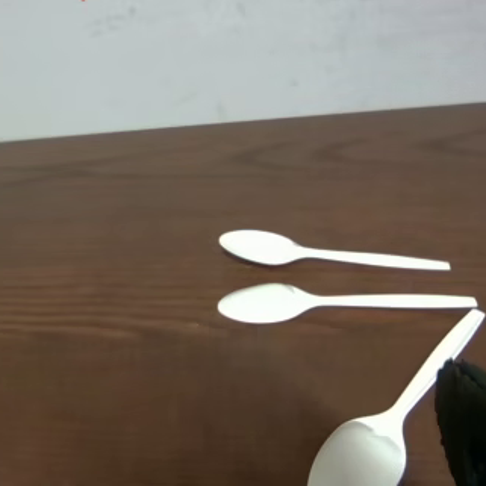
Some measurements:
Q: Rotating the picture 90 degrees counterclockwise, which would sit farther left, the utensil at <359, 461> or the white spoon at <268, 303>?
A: the white spoon
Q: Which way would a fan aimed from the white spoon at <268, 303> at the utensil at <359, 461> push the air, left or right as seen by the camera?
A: right
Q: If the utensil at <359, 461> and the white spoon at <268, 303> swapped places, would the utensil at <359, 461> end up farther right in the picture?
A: no
